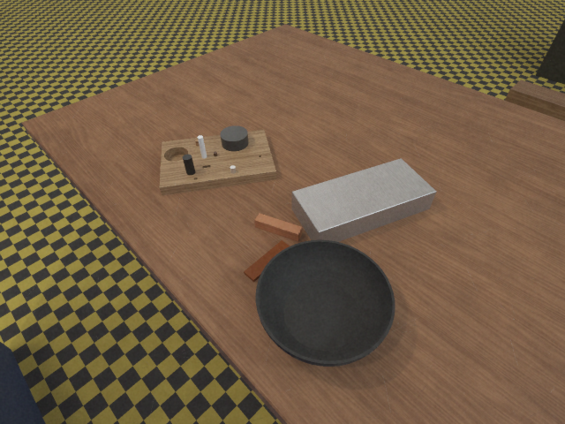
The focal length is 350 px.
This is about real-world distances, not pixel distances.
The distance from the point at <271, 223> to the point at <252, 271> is 8.1 centimeters.
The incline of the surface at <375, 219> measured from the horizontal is 90 deg.
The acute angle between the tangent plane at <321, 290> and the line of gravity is 90 deg.
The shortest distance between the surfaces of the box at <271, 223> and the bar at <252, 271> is 1.0 centimeters.
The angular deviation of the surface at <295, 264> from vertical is 35 deg.
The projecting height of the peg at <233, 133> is 2.2 centimeters.
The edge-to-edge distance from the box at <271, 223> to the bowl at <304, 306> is 4.5 centimeters.
